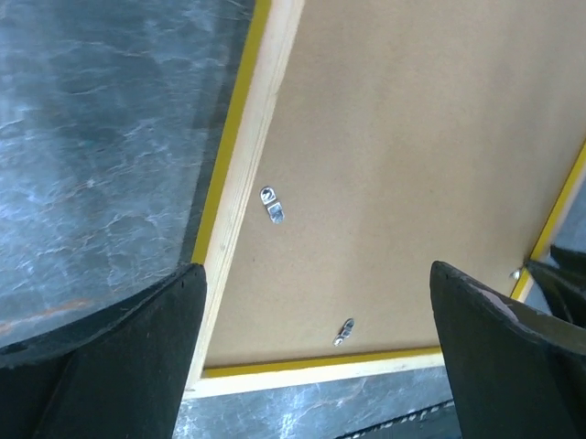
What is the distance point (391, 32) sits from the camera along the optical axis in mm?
215

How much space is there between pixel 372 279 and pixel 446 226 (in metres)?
0.07

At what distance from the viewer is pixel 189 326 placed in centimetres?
13.1

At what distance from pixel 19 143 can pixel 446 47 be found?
22.7cm

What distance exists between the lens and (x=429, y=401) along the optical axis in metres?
0.41

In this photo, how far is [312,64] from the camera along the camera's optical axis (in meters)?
0.21

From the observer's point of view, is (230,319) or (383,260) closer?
(230,319)

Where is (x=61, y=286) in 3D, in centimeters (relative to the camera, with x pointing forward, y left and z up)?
(20.2, 11.3, -3.3)

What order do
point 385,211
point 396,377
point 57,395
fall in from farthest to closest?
point 396,377 > point 385,211 > point 57,395

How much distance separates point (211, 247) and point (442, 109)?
16.9 centimetres

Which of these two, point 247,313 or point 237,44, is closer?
point 237,44

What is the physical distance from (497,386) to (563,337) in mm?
22

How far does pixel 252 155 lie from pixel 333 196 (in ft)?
0.20

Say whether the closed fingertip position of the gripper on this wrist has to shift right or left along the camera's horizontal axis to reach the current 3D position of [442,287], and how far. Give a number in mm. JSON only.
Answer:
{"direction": "right", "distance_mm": 41}

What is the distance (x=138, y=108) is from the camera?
187 mm

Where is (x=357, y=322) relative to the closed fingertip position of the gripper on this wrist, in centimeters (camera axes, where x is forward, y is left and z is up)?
(14.8, -4.0, -5.9)

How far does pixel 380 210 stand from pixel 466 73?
10.5cm

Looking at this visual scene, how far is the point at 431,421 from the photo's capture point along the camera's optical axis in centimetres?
42.9

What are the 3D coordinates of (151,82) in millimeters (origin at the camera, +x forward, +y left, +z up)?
(185, 64, 62)

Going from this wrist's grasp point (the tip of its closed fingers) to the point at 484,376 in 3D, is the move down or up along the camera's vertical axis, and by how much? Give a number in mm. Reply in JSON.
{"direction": "down", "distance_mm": 20}

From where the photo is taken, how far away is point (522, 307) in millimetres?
94

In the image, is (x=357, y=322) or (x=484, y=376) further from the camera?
(x=357, y=322)

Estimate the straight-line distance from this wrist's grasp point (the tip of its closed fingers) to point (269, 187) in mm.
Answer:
84

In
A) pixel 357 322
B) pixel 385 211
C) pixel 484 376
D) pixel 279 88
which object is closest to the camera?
pixel 484 376

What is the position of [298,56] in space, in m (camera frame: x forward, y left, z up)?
(0.203, -0.003, 0.084)

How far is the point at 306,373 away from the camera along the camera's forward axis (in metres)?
0.29

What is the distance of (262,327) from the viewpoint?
26.0 centimetres
